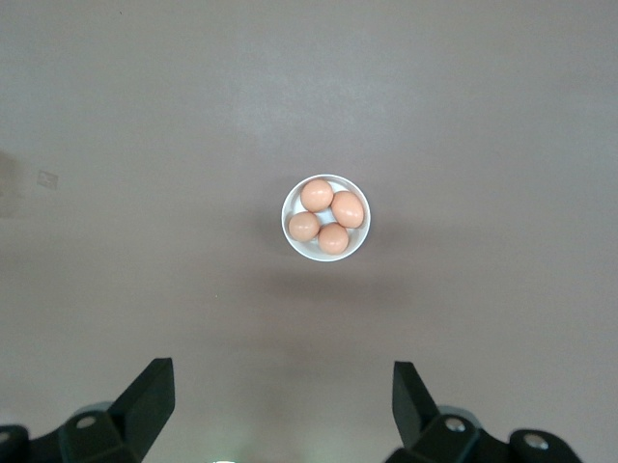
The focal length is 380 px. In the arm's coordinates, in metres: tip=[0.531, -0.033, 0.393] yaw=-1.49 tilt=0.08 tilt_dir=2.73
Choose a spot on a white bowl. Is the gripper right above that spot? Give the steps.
White bowl: pixel (310, 250)
Where the gripper would land: (310, 228)
Error right in the image ≈ -0.001 m
Error up in the image ≈ -0.033 m
Image right, in the arm's axes = (cos(yaw), sin(yaw)) = (cos(-1.49), sin(-1.49)) = (0.081, -0.997)
Image up, in the arm's axes = (-sin(yaw), cos(yaw)) = (0.997, 0.081)
Move = error right × image right + error up × image up = -0.001 × (0.081, -0.997) + (-0.033) × (0.997, 0.081) = (-0.033, -0.002) m
Goal = tip + move = (0.531, -0.033) + (-0.033, -0.002) = (0.498, -0.035) m
Distance to move = √((-0.033)² + (-0.002)²) = 0.033 m
Lined up (within 0.02 m)? 0.033 ≥ 0.02, so no
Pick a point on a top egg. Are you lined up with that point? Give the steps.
Top egg: pixel (316, 195)
Where the gripper would land: (310, 228)
Error right in the image ≈ 0.009 m
Error up in the image ≈ 0.044 m
Image right, in the arm's axes = (cos(yaw), sin(yaw)) = (cos(-1.49), sin(-1.49)) = (0.081, -0.997)
Image up, in the arm's axes = (-sin(yaw), cos(yaw)) = (0.997, 0.081)
Move = error right × image right + error up × image up = 0.009 × (0.081, -0.997) + 0.044 × (0.997, 0.081) = (0.045, -0.005) m
Goal = tip + move = (0.531, -0.033) + (0.045, -0.005) = (0.576, -0.038) m
Distance to move = √(0.045² + (-0.005)²) = 0.045 m
Lined up (within 0.02 m)? 0.045 ≥ 0.02, so no
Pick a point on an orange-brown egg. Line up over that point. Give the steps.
Orange-brown egg: pixel (346, 206)
Where the gripper would land: (310, 228)
Error right in the image ≈ 0.048 m
Error up in the image ≈ 0.028 m
Image right, in the arm's axes = (cos(yaw), sin(yaw)) = (cos(-1.49), sin(-1.49)) = (0.081, -0.997)
Image up, in the arm's axes = (-sin(yaw), cos(yaw)) = (0.997, 0.081)
Move = error right × image right + error up × image up = 0.048 × (0.081, -0.997) + 0.028 × (0.997, 0.081) = (0.032, -0.046) m
Goal = tip + move = (0.531, -0.033) + (0.032, -0.046) = (0.563, -0.079) m
Distance to move = √(0.032² + (-0.046)²) = 0.056 m
Lined up to begin with (within 0.02 m)? 0.056 ≥ 0.02, so no
